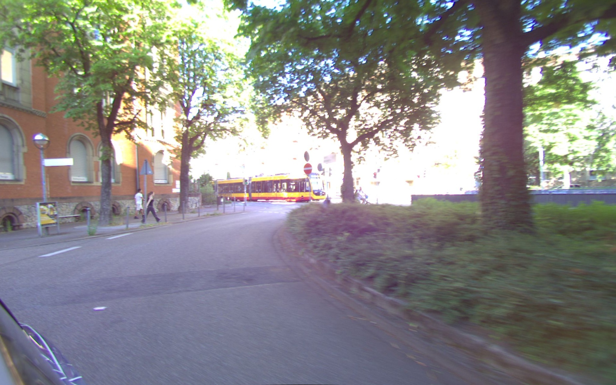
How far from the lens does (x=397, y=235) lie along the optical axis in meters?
6.16

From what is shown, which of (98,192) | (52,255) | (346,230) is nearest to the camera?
(346,230)

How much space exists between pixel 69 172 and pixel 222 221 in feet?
27.2

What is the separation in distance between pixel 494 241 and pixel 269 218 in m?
15.3

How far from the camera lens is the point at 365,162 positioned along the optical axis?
14681 millimetres

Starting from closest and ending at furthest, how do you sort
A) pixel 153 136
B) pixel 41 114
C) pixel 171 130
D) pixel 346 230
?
pixel 346 230 < pixel 41 114 < pixel 153 136 < pixel 171 130

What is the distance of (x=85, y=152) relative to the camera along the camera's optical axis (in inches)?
722

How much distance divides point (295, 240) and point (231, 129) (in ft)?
58.9

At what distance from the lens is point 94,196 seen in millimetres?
18554

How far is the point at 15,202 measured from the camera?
13671mm

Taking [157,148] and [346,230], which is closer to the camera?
[346,230]

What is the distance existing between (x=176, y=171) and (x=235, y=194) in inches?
907

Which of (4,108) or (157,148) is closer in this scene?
(4,108)

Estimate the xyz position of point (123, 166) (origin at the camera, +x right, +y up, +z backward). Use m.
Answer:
(-11.70, 1.53, -20.78)

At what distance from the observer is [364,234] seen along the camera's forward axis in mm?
6848

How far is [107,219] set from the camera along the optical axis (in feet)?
49.7

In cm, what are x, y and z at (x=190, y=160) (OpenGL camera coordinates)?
(-778, 209, -2201)

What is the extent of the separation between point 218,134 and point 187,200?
7.46 m

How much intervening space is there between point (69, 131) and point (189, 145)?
6.80 m

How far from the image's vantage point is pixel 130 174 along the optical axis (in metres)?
21.4

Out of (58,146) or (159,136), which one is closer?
(58,146)

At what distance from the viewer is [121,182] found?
20.5m

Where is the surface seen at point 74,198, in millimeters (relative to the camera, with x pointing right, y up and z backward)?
(-12251, -376, -17143)
